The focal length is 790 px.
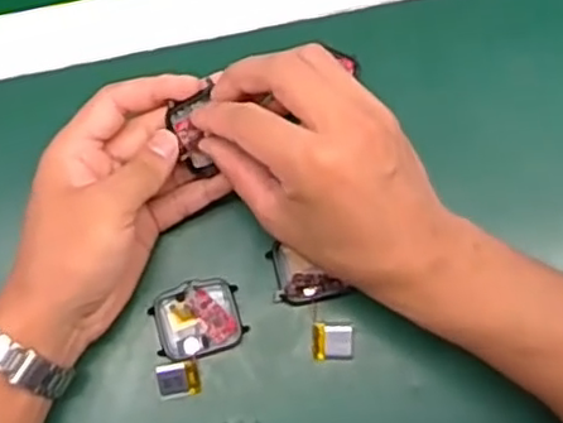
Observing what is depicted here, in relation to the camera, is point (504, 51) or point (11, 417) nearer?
point (11, 417)

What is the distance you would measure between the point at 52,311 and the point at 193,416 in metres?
0.101

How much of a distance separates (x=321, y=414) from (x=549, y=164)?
0.193m

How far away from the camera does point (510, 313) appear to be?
36.5 centimetres

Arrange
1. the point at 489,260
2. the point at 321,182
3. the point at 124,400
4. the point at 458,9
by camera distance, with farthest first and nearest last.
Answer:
the point at 458,9
the point at 124,400
the point at 489,260
the point at 321,182

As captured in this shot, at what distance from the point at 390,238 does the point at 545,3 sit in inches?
8.52

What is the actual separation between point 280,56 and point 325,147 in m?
0.054

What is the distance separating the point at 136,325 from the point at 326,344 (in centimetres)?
10.1

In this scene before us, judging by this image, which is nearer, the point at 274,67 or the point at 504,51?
the point at 274,67

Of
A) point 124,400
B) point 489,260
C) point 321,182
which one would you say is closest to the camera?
point 321,182

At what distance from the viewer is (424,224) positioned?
367 mm

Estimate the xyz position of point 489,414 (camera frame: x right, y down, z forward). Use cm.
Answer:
(10.7, 10.5, 41.7)

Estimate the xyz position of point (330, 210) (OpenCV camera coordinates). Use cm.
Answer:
(2.1, -0.1, 34.3)

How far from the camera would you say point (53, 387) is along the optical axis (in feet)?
1.242

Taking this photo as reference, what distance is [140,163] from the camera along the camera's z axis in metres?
0.383

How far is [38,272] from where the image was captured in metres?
0.361

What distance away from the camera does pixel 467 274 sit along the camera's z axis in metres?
0.363

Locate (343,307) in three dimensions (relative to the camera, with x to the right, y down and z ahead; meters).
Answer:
(0.034, 0.052, 0.434)

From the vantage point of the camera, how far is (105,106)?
0.385m

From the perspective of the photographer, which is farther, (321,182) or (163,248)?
(163,248)

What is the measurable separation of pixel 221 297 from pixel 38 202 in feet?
0.370

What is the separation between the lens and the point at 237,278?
0.433 m

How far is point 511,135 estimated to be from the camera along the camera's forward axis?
462 mm
